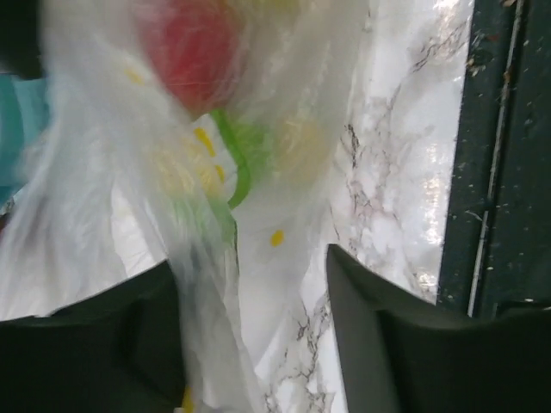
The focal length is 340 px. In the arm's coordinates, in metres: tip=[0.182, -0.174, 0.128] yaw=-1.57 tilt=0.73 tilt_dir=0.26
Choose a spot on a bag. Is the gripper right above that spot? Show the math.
Bag: pixel (215, 68)
Spot straight below the gripper: (302, 210)
Error right in the picture ≈ -0.059 m
Error up in the picture ≈ 0.101 m
Picture right, in the arm's axes = (cos(yaw), sin(yaw)) = (cos(-1.57), sin(-1.57)) = (0.001, -1.000)
Picture up, in the arm's axes = (-sin(yaw), cos(yaw)) = (1.000, 0.001)
Move = error right × picture right + error up × picture up = -0.059 × (0.001, -1.000) + 0.101 × (1.000, 0.001) = (0.101, 0.059) m
New position = tip + move = (0.182, -0.174) + (0.101, 0.059) = (0.283, -0.115) m
Distance to move = √(0.101² + 0.059²) = 0.117 m
Lined up (within 0.02 m)? 0.117 ≥ 0.02, so no
